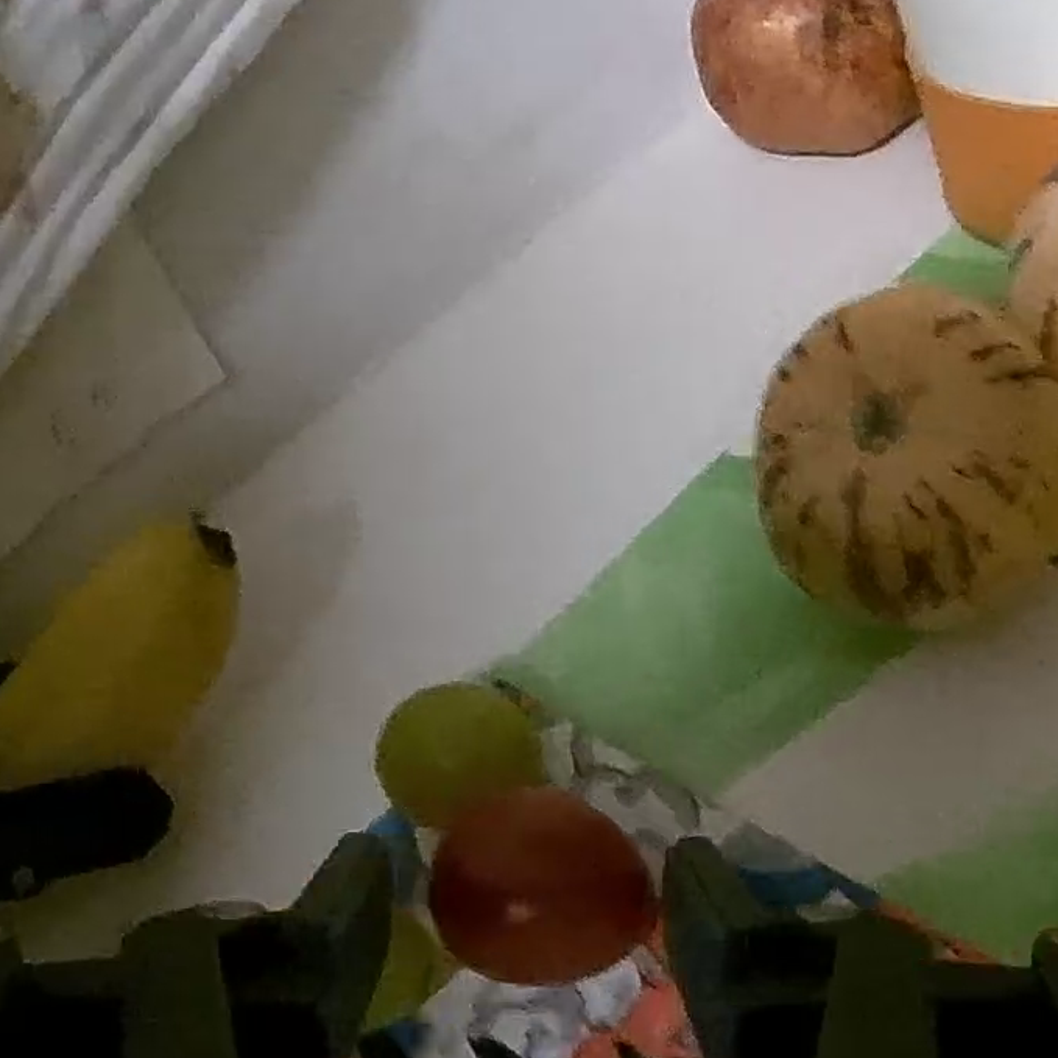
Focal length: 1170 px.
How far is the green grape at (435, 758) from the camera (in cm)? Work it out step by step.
True size ≈ 2.8 cm
Opposite edges: (381, 783), (535, 712)
Apparent size = √((535 − 381)² + (783 − 712)²) = 170 px
Depth = focal length × true size ÷ apparent size = 1170 × 2.8 ÷ 170 = 19.3 cm
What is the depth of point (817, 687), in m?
0.189
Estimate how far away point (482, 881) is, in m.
0.139
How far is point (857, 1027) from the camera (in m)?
0.076
